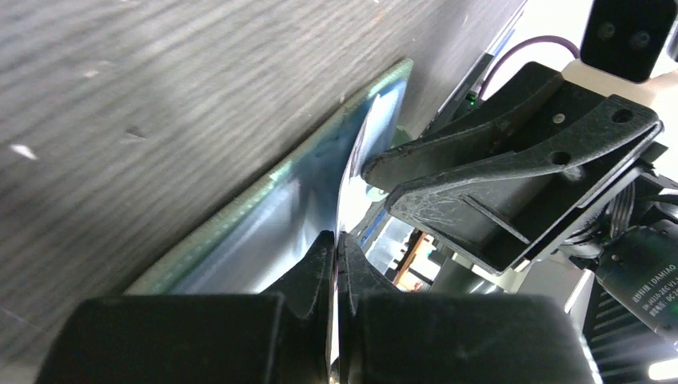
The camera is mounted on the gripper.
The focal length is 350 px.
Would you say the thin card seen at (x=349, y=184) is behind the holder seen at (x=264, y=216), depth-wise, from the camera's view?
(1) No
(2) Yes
(2)
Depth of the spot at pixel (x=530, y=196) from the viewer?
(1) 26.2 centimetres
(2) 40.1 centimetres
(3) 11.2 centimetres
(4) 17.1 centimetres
(4)
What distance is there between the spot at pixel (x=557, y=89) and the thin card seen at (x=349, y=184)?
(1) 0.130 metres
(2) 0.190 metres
(1)
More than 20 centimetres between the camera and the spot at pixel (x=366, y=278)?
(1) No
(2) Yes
(1)
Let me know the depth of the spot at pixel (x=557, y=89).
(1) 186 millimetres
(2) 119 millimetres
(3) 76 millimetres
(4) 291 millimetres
(1)
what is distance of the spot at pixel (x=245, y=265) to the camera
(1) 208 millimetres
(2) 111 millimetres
(2)
